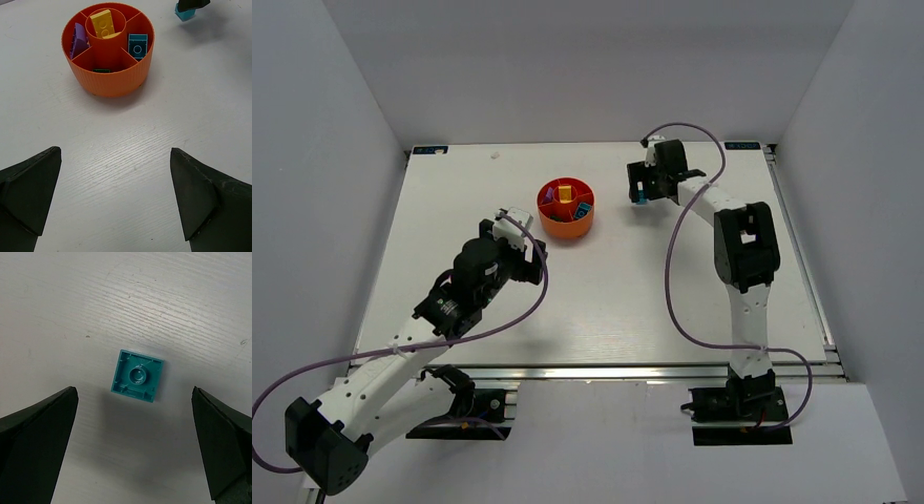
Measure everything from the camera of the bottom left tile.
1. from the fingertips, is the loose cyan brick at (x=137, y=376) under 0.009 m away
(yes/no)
No
